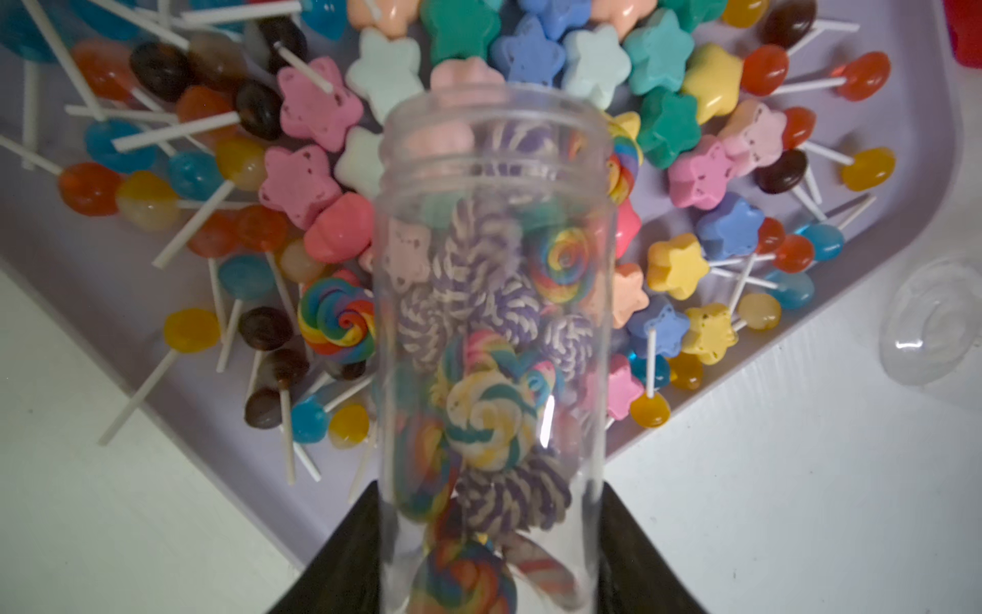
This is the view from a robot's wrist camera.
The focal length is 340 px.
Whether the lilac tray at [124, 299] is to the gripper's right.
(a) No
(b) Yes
(a)
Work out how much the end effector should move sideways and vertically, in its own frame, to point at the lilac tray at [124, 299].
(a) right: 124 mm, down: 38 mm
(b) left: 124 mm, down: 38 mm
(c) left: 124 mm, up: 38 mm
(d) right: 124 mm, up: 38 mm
(c)
